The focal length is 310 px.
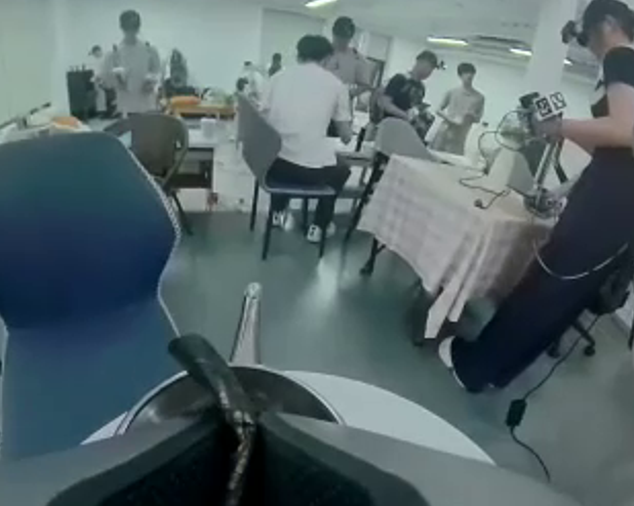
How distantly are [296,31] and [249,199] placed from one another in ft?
18.215

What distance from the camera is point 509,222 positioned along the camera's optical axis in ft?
3.805

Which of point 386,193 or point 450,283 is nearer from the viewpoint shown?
point 450,283

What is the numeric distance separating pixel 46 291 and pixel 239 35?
23.128ft

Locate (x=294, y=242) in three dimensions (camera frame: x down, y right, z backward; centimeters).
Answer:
(-7.1, -15.2, -215.5)

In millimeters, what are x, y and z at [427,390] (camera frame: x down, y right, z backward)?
(624, 532, -1385)

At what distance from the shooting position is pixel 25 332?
1.608ft

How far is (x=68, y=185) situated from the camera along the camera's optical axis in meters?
0.474

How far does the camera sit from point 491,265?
1.259m

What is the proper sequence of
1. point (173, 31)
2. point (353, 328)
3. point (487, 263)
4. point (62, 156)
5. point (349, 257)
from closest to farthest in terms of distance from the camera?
point (62, 156)
point (487, 263)
point (353, 328)
point (349, 257)
point (173, 31)

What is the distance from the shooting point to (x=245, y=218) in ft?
7.560

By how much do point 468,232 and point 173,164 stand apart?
143.8 cm

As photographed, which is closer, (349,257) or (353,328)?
(353,328)

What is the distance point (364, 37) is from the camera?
21.049 ft

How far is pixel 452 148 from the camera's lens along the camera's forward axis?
4.505m

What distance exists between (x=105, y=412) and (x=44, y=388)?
14.3cm

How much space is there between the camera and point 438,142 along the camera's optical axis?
4547 millimetres

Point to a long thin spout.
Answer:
[247, 312]
